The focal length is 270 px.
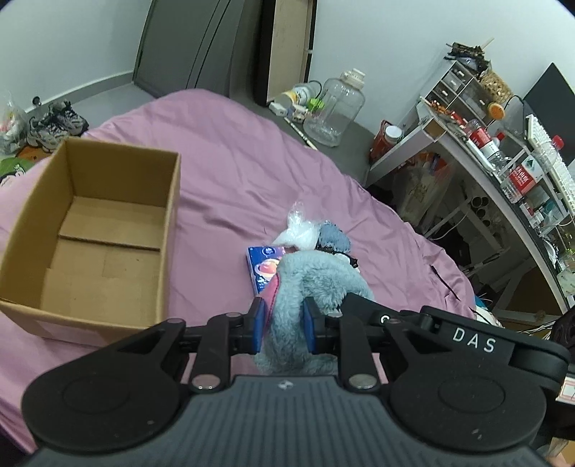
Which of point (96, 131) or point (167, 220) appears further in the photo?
point (96, 131)

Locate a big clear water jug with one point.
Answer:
(336, 108)

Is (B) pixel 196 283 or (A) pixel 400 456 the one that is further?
(B) pixel 196 283

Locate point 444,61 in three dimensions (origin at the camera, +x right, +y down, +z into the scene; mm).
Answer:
(505, -565, 596)

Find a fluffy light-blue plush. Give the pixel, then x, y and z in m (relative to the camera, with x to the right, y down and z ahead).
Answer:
[306,284], at (0.012, 0.025, 0.151)

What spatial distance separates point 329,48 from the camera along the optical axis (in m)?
0.800

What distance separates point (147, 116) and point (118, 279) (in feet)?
1.050

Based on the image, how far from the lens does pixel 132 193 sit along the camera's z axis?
0.953 ft

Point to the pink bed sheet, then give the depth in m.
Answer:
(230, 162), 0.425 m

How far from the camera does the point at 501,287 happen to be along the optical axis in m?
0.966

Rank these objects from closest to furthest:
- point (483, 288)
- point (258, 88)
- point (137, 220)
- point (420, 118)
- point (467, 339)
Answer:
point (467, 339) → point (137, 220) → point (420, 118) → point (258, 88) → point (483, 288)

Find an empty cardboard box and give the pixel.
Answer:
(108, 201)

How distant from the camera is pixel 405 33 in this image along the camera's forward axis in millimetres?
649

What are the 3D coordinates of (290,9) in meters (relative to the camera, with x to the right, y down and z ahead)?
(0.016, -0.721, 0.606)

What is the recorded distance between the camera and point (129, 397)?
0.047 m

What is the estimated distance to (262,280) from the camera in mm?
307

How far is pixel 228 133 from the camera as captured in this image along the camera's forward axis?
0.469m

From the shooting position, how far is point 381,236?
1.565 feet

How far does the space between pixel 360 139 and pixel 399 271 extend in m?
0.556

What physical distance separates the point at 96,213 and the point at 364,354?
33.2 cm

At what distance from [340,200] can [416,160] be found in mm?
506
